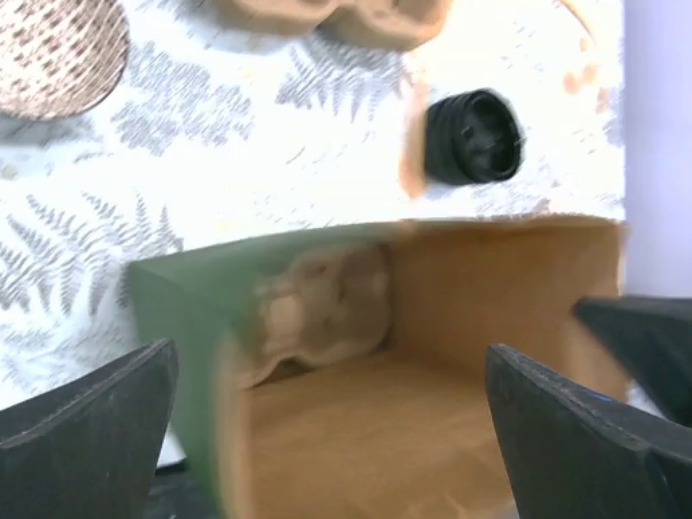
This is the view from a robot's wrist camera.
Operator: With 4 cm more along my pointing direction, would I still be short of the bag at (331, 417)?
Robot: Yes.
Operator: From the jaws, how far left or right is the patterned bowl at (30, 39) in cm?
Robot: Left: 21.0 cm.
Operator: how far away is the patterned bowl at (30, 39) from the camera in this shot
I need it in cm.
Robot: 35.9 cm.
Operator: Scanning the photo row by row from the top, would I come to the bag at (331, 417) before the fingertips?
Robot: No.
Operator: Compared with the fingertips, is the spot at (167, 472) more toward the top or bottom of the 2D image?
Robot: Bottom.
